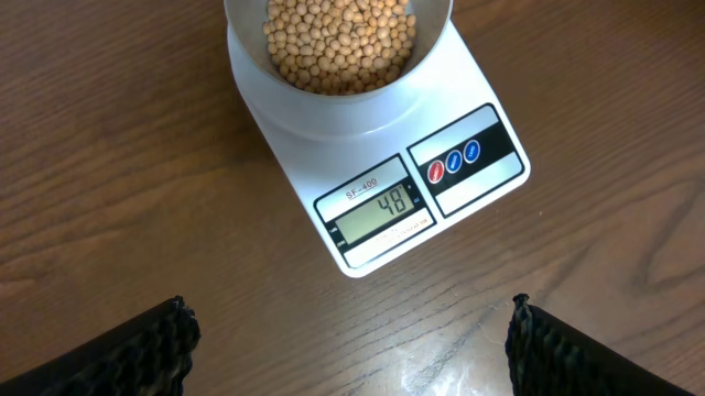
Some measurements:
Work out how far the spot at pixel (28,156) is from the camera's viewpoint. Round it. Roughly 26 cm.
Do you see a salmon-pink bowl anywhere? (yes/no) No.
What's farther from the viewpoint: the spot at pixel (115,54) or the bowl at (343,105)? Write 'unknown' for anything that's not in the picture. The spot at pixel (115,54).
Point to a scale. Write 'unknown' for anything that's not in the picture. (474,94)
